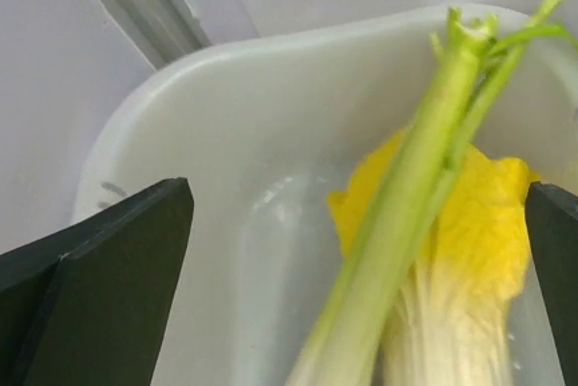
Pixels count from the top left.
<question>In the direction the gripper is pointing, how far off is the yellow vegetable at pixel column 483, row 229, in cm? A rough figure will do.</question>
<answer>8</answer>
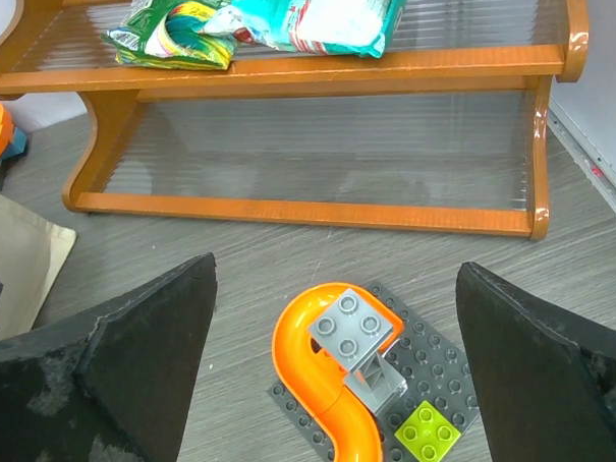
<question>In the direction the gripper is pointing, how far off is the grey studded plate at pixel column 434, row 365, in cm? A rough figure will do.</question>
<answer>4</answer>
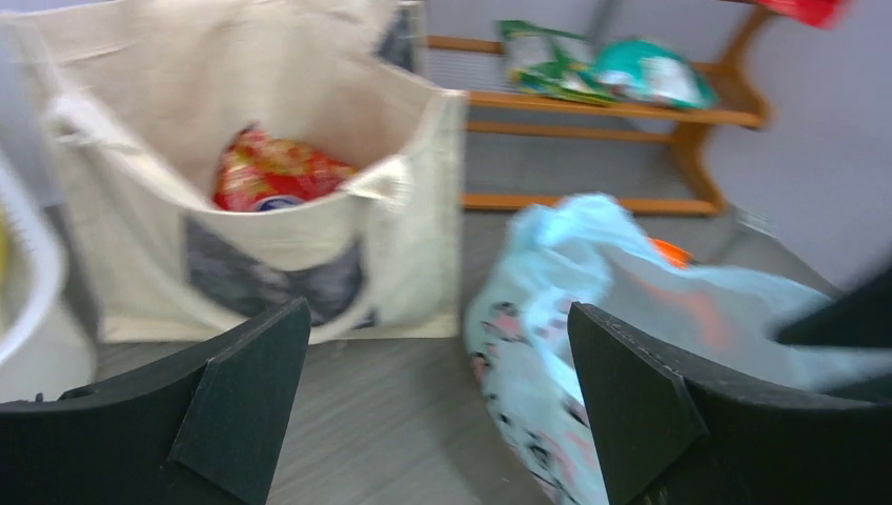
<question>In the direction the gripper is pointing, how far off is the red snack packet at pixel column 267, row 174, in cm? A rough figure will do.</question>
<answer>31</answer>
